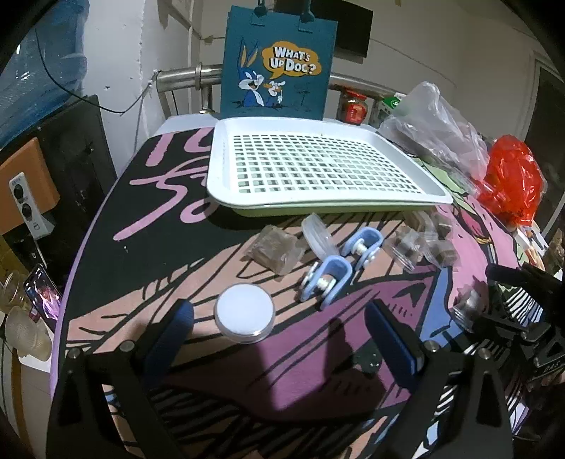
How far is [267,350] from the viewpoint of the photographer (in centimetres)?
12.3

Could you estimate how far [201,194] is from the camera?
8.77 inches

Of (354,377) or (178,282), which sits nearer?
(354,377)

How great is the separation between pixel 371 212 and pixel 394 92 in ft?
2.065

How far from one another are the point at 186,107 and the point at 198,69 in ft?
1.653

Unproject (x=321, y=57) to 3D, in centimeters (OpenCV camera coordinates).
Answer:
(9.9, -43.2, 37.6)

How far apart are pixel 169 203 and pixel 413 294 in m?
0.255

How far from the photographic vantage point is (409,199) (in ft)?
0.658

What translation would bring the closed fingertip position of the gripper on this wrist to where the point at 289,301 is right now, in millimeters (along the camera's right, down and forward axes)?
(7, 10, 18)

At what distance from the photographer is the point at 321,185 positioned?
0.787 feet

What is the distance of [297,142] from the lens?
0.334 meters

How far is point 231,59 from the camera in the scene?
0.342m

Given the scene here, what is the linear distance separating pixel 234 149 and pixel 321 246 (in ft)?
0.685

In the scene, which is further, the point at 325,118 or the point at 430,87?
the point at 325,118

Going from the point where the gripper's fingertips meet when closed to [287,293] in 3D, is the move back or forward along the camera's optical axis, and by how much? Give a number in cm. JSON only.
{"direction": "forward", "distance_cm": 2.3}

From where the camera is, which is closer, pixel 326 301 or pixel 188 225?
pixel 326 301

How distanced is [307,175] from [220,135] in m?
0.133

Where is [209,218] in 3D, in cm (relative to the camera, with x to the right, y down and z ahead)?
(-6.8, -1.9, 19.9)

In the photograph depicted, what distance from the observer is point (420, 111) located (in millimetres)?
388

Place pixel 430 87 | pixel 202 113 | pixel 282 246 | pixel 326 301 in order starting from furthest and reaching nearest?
pixel 202 113
pixel 430 87
pixel 282 246
pixel 326 301

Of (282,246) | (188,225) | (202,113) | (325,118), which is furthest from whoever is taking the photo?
(325,118)

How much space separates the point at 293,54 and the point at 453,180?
1.554 feet

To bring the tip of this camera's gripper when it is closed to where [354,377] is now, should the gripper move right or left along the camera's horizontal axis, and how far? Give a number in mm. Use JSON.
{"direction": "right", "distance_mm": 47}

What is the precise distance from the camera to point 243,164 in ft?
0.848

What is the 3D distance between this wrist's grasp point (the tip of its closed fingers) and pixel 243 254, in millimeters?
57

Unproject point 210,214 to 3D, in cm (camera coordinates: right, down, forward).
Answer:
(-6.8, -2.3, 20.2)

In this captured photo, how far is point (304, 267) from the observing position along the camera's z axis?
17.2 cm
